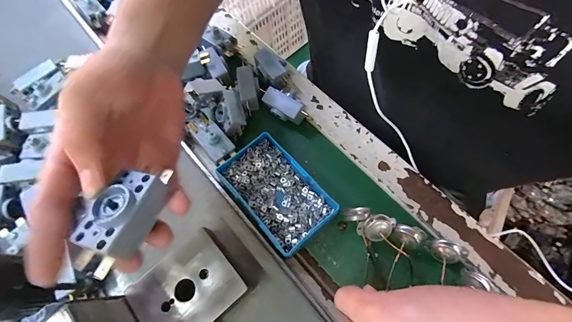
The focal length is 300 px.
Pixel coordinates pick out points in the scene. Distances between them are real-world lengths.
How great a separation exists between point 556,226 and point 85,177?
911mm

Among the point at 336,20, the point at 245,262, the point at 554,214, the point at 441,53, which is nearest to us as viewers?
the point at 441,53

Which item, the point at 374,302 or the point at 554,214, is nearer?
the point at 374,302

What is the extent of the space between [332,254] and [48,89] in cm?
34.5

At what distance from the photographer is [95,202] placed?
6.29 inches

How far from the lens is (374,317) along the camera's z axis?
176 millimetres

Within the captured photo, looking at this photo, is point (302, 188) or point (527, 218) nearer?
point (302, 188)

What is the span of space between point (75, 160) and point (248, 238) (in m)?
0.155

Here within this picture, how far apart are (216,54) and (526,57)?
0.300 m

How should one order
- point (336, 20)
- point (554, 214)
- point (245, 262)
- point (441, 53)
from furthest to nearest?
point (554, 214)
point (336, 20)
point (245, 262)
point (441, 53)

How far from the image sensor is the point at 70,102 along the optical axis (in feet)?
0.508

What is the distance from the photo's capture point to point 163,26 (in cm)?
23.1

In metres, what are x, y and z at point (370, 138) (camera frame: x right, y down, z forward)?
(0.094, -0.025, 0.328)

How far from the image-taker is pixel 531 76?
0.614 ft

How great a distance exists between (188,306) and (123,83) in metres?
0.172

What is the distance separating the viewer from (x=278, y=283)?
0.260m

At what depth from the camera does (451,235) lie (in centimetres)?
28.4

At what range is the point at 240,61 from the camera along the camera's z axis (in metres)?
0.381

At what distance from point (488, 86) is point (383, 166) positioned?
12.6 cm

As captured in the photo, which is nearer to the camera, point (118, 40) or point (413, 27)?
point (118, 40)

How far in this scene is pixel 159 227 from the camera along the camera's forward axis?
0.178m

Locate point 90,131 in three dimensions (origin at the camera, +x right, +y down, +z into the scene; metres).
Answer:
(-0.106, -0.016, 0.161)

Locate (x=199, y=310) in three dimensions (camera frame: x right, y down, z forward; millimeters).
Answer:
(-68, 117, 231)
